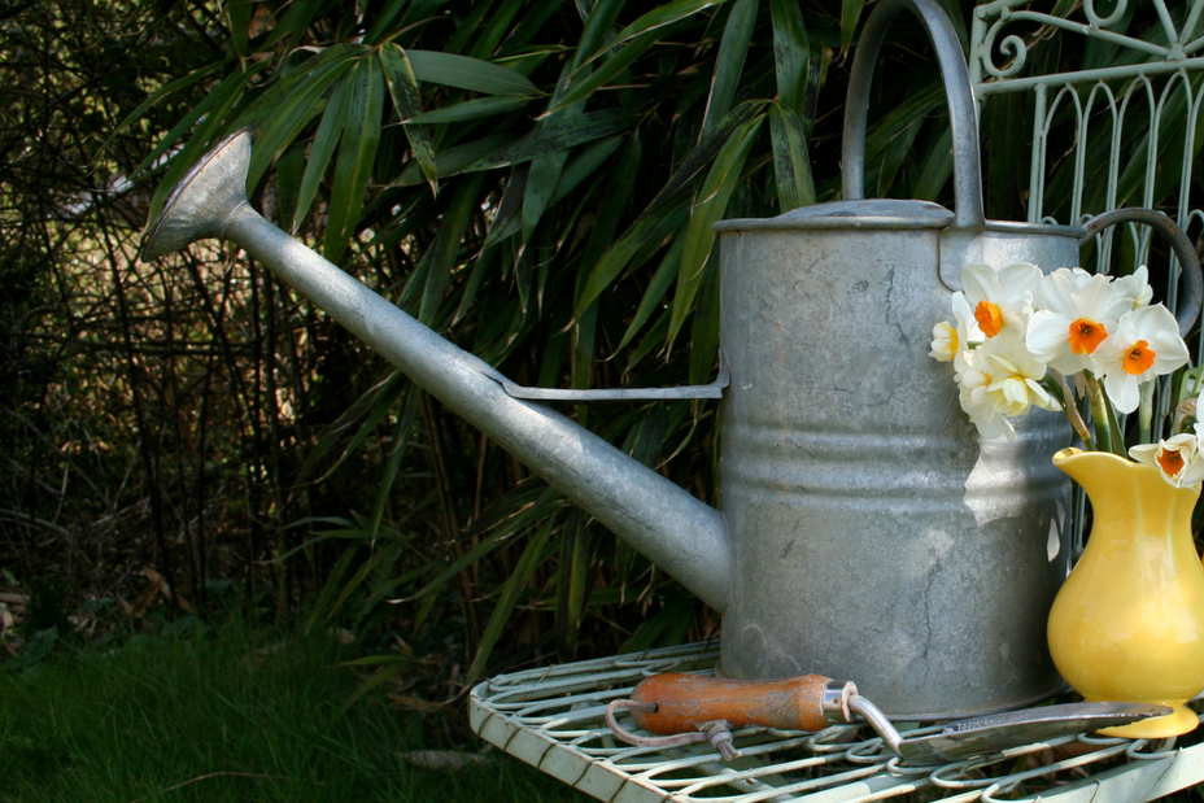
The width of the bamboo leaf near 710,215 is one inch.
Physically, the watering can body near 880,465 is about twelve inches in length.
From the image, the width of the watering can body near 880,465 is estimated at eight inches.
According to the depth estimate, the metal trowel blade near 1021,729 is thirty-five inches from the camera.
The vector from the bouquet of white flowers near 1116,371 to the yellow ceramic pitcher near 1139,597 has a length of five inches.
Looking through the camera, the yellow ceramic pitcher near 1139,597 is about thirty-eight inches away.
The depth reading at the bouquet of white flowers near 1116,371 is thirty-seven inches.
